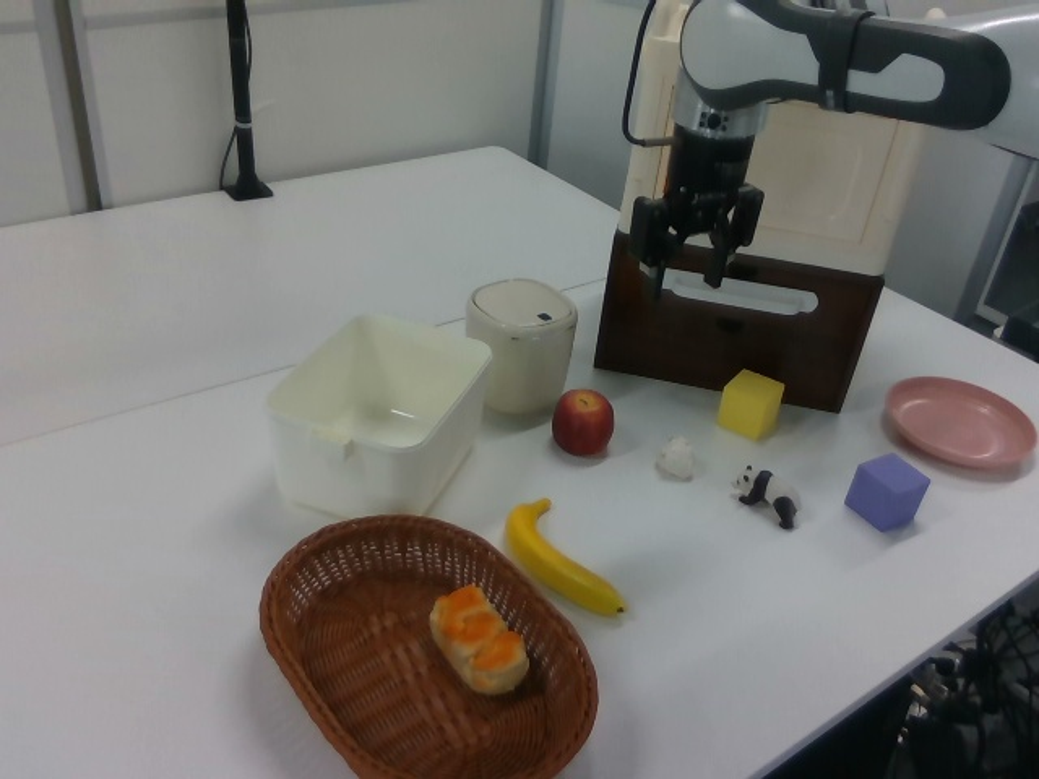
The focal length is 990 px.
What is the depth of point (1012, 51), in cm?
61.3
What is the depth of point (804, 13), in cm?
69.4
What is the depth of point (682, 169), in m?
0.920
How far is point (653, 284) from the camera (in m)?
0.982
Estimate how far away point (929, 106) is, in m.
0.644
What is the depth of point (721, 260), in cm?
100.9
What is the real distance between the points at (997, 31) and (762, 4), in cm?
16.3
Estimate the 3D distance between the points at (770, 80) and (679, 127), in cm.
22.0
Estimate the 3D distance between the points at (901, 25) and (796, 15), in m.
0.076
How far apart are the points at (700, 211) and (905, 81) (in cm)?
30.7
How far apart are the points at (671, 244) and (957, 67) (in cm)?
35.9
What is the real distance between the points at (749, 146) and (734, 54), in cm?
19.2
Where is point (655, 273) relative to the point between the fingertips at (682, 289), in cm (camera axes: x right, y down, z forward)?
-3.4, -1.2, -3.9
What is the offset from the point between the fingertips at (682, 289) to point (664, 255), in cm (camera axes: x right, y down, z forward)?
-2.6, -2.8, -5.3
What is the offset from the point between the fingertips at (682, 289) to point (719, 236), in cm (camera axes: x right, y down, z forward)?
3.3, -5.1, -2.8
